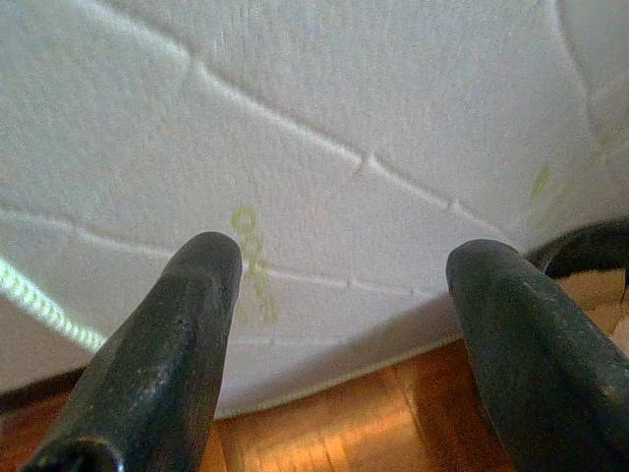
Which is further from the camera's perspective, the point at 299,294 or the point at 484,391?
the point at 299,294

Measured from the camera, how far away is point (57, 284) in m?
0.20

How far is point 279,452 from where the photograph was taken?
0.61 meters

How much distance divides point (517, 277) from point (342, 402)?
0.63 metres

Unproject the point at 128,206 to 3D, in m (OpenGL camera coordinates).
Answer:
(-0.085, 0.013, -0.177)

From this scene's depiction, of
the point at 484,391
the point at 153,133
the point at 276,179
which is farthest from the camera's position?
the point at 276,179

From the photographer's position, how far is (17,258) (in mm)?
181

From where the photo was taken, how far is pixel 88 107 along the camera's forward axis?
0.14 meters

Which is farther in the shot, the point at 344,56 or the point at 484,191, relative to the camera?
the point at 484,191

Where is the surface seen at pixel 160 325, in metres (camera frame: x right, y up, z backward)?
(-0.025, -0.014, -0.062)

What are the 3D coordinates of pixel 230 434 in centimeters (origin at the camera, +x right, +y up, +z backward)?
(-13.9, -31.2, -62.6)

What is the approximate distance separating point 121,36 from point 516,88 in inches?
7.00

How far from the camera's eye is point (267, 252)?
24.3cm

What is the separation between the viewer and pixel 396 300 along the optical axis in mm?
387

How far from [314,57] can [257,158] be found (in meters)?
0.05

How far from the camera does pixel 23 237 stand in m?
0.17

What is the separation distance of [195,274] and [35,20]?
9.7 centimetres

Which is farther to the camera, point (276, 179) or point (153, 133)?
point (276, 179)

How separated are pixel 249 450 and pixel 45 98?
2.012ft

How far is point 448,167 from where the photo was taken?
0.770 feet

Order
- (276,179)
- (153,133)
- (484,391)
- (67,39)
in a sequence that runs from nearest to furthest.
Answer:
(484,391) → (67,39) → (153,133) → (276,179)

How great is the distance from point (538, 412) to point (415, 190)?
18.9 cm

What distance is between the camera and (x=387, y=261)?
1.016 ft
